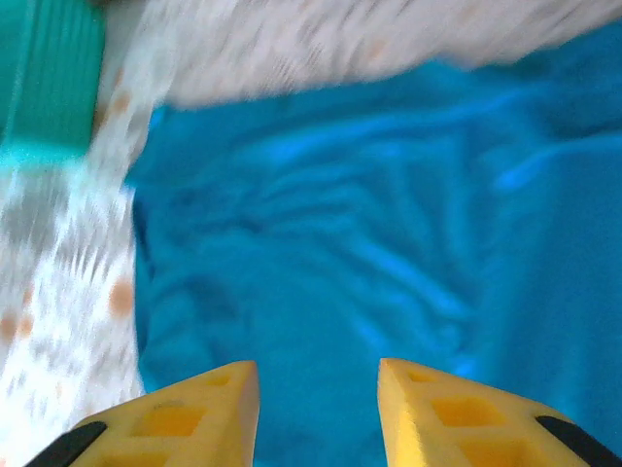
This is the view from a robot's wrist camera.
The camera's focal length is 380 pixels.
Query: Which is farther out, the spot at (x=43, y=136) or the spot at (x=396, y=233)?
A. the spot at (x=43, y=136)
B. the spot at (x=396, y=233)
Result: A. the spot at (x=43, y=136)
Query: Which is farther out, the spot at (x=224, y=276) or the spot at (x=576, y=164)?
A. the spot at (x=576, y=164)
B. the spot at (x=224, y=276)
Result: B. the spot at (x=224, y=276)
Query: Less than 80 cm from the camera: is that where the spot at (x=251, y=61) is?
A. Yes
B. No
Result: A. Yes
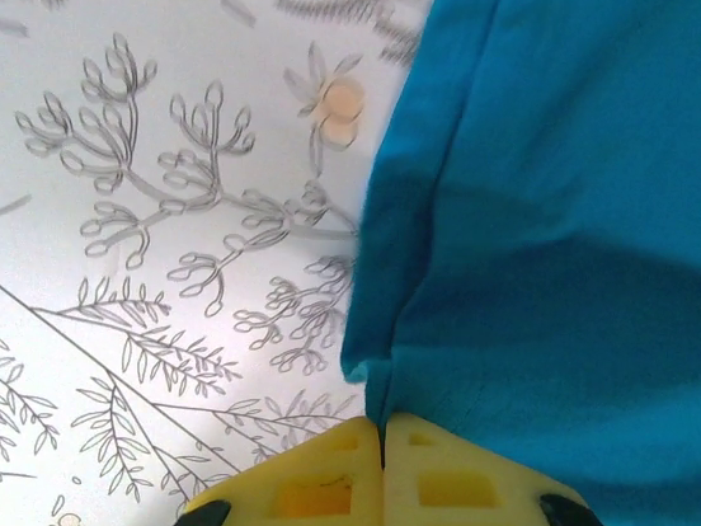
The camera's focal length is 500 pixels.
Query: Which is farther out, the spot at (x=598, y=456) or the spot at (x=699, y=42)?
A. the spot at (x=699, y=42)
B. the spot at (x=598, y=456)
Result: B. the spot at (x=598, y=456)
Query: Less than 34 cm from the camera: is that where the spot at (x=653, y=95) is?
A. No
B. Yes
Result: B. Yes
